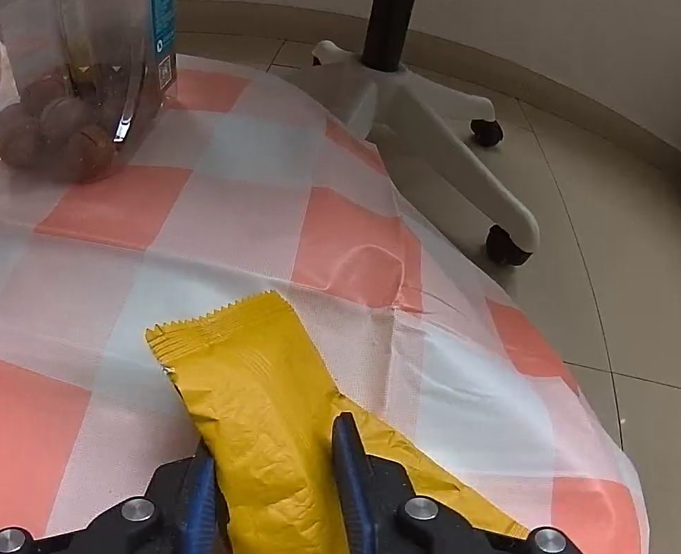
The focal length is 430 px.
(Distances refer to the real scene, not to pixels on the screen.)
The vector from pixel [581, 187] to pixel [154, 116] has a length of 83.7 cm.
As for pixel [581, 187] and pixel [382, 478], the farther away is pixel [581, 187].
A string stretched from pixel [214, 268] to pixel [382, 478] would measure 9.9 cm.
Between pixel [70, 29] and pixel [154, 116], the lens is nearest to pixel [70, 29].
The range from the camera to pixel [214, 268] is 15.4 cm.
The range from the camera to pixel [513, 229] is 52.0 cm.
The z-distance from the camera to pixel [311, 396] is 11.6 cm.
